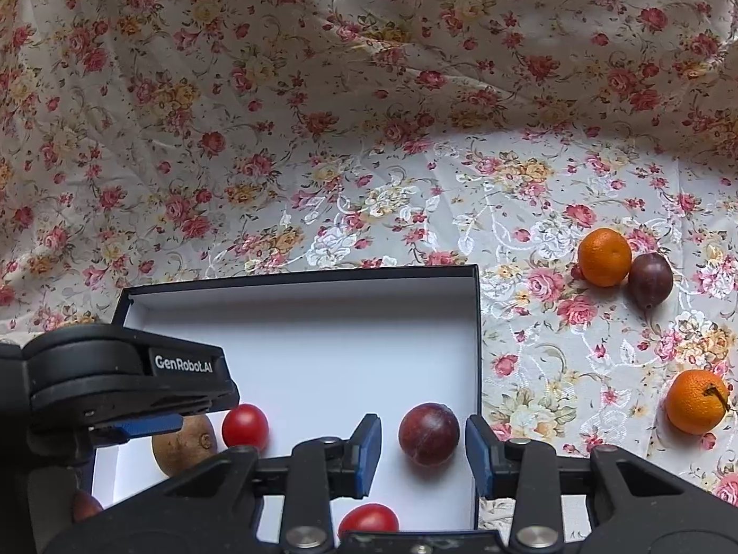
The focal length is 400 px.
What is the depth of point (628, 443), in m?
0.22
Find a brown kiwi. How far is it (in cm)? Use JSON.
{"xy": [183, 446], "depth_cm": 21.6}
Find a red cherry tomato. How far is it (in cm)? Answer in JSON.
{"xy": [245, 425], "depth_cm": 23.3}
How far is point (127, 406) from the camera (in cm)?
8.7
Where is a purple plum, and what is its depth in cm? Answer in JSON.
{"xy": [650, 279], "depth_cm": 23.3}
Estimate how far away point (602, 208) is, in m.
0.29
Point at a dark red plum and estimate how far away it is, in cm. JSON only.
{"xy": [428, 433], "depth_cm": 21.2}
